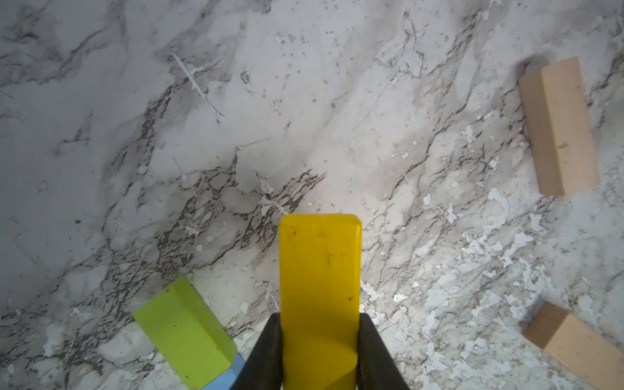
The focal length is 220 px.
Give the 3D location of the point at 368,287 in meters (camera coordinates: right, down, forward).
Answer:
(0.037, 0.058, 0.153)

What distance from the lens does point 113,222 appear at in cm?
14.0

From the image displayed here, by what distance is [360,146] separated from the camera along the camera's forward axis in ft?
0.476

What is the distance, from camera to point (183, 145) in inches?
5.48

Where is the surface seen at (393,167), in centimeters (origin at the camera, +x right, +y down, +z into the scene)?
(5.2, -1.9, 14.7)

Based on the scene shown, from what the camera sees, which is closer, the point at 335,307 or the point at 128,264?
the point at 335,307

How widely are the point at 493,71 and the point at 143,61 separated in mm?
225

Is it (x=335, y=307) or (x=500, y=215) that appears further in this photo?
(x=500, y=215)

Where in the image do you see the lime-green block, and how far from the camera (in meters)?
[183,331], 0.133 meters

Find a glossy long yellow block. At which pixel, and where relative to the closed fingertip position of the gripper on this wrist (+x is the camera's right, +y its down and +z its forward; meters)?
(320, 270), offset (0.002, -0.028, -0.024)

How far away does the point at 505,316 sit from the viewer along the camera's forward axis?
15.9cm

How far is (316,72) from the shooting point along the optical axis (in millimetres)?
140

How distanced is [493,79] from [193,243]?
0.738 ft

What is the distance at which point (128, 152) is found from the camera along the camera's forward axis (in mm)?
138

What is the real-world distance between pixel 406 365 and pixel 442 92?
181 mm

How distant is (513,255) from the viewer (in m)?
0.156

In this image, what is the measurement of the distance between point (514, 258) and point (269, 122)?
0.634ft

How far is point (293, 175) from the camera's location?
0.473 ft
